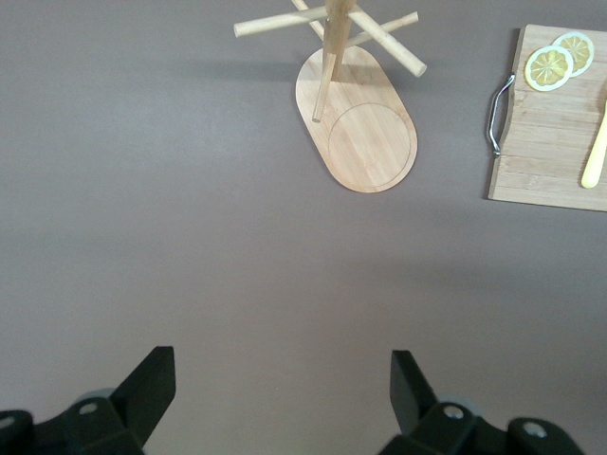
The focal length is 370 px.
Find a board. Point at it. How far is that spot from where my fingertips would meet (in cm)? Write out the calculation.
Where the fingertips would meet: at (283, 370), depth ≈ 16.4 cm
Board: at (363, 136), depth ≈ 53.2 cm
Ahead = object depth - fingertip depth = 53.2 - 16.4 = 36.8 cm
Right of the fingertips ≈ 9.3 cm
Down from the fingertips ≈ -19.9 cm
Total distance = √(ahead² + right² + down²) = √(36.8² + 9.3² + (-19.9)²) = 42.9 cm
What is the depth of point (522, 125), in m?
0.52
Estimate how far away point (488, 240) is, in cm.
56.2
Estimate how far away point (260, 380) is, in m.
0.61
